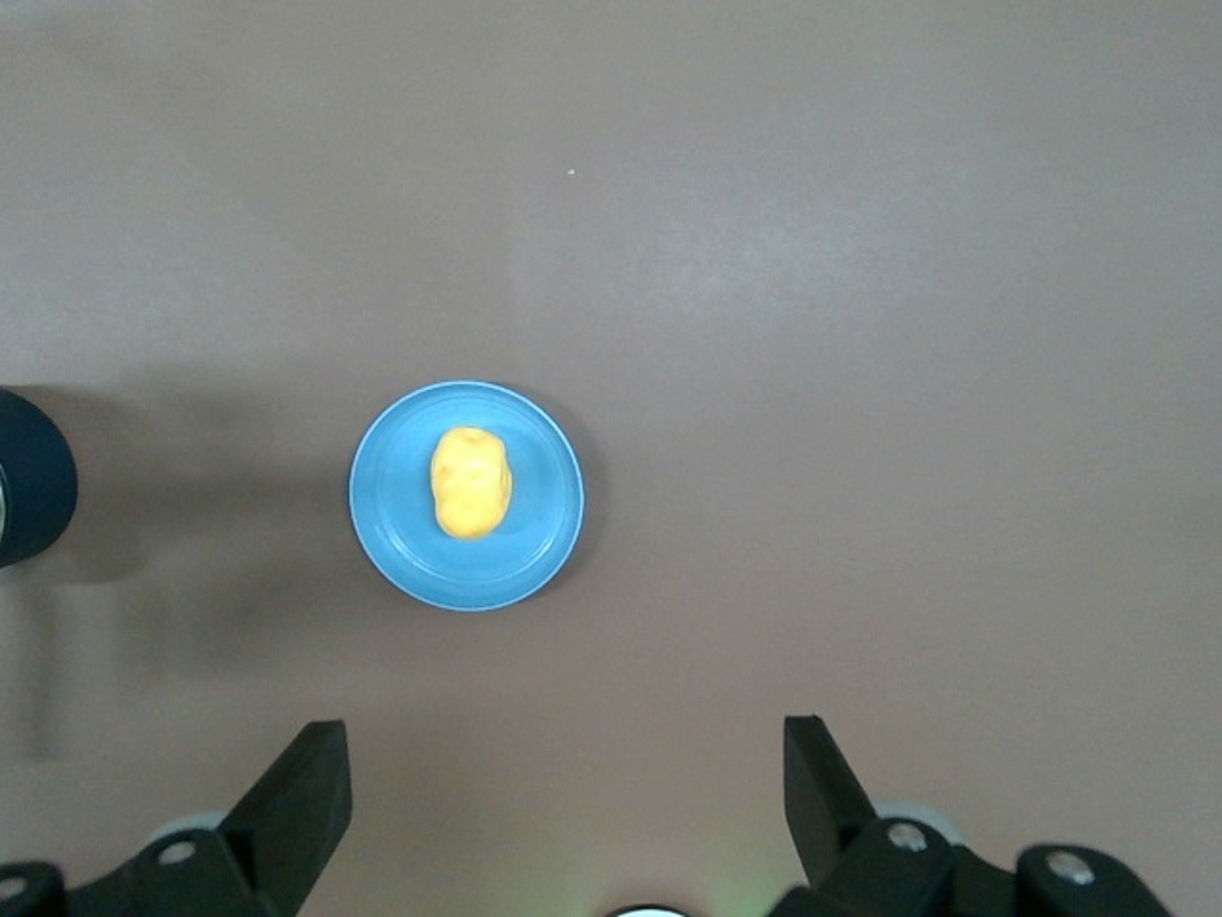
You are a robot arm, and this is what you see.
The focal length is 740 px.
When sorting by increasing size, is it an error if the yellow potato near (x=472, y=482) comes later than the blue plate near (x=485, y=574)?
yes

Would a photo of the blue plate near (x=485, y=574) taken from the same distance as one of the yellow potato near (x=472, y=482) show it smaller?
no

